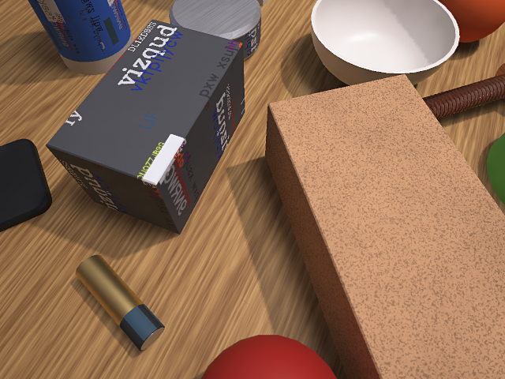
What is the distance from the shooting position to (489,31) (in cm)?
31.4

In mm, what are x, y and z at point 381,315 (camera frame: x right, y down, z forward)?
(60, 59, 161)

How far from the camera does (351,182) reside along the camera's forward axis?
0.196 meters

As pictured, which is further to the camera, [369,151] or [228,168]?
[228,168]

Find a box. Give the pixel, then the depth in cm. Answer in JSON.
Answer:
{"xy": [156, 124], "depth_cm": 20.3}

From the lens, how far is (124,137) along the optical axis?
0.199 m

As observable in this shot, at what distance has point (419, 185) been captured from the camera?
0.196 meters

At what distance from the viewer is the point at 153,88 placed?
21.7 centimetres

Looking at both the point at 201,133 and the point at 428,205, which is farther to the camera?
the point at 201,133

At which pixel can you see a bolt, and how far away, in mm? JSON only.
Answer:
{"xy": [468, 95], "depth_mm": 275}

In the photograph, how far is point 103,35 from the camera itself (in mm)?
297

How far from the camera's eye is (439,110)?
10.66 inches

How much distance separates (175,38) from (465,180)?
206 millimetres

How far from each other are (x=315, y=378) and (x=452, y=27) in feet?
0.958

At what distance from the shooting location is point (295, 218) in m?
0.229

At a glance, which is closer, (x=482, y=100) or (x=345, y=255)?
(x=345, y=255)

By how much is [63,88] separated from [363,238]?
0.956ft

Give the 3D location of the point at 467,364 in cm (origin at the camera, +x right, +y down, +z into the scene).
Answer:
(9.4, 7.6, 15.1)

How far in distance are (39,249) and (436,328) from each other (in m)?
0.247
